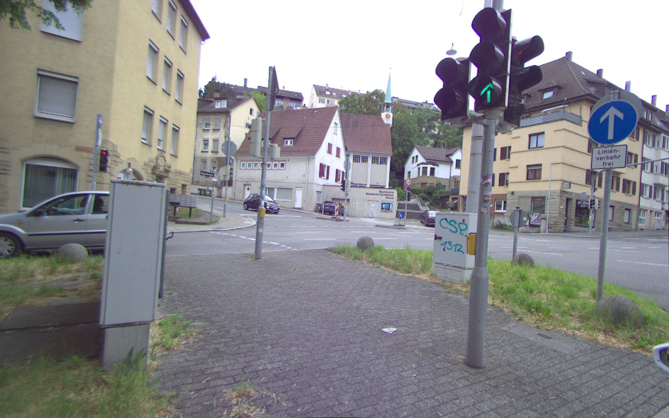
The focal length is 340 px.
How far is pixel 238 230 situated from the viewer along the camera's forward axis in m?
13.9

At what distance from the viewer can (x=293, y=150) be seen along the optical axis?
40250 mm

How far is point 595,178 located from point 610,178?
3594 millimetres

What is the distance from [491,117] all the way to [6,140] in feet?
55.9

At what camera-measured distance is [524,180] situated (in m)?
34.6

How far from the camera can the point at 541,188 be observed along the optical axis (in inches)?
1297

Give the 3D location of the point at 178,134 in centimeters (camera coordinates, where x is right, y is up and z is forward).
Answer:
(-1019, 477, 2209)

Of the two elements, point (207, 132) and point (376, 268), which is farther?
point (207, 132)

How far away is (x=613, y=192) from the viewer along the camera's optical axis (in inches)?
1474

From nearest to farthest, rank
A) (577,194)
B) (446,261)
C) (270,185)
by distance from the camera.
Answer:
(446,261) → (577,194) → (270,185)

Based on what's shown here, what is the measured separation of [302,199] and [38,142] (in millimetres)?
27392

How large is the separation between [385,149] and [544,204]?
27.9 meters

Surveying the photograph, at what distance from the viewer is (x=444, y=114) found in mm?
3329

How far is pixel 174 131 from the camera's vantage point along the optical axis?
21689 millimetres

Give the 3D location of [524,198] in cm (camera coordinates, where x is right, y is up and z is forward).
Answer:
(1883, 128, 3445)

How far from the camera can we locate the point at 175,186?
22033 mm

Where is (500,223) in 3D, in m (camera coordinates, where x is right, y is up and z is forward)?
(16.04, -1.12, 33.78)

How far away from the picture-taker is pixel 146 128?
18.2m

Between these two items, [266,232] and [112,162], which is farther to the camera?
[112,162]

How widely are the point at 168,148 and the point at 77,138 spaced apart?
677 centimetres

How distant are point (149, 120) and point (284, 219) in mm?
8965

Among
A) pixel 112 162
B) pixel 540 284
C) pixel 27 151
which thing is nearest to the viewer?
pixel 540 284

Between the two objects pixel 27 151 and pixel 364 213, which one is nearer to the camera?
pixel 27 151
